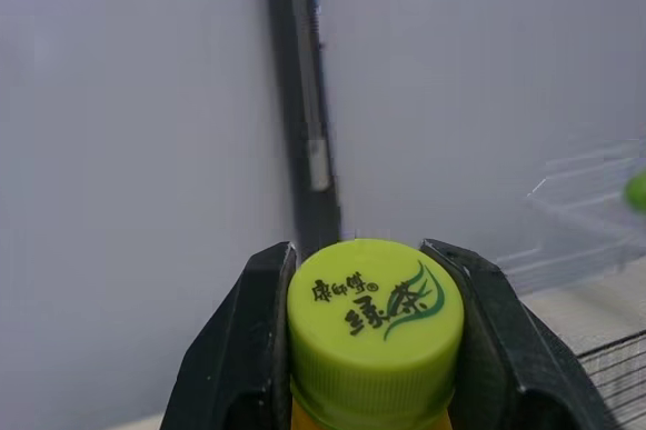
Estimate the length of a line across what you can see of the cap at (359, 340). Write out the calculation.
Real size ~ 2.7 cm
Endpoints: (290, 340), (459, 340)
Apparent size = 459 - 290 = 169 px
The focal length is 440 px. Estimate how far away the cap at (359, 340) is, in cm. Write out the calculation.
Depth = focal length * real size / apparent size = 440 * 2.7 / 169 = 7.0 cm
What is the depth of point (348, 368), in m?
0.066
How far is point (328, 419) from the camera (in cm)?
7.2
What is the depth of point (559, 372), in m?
0.061
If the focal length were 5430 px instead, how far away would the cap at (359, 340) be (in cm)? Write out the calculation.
Depth = focal length * real size / apparent size = 5430 * 2.7 / 169 = 86.8 cm
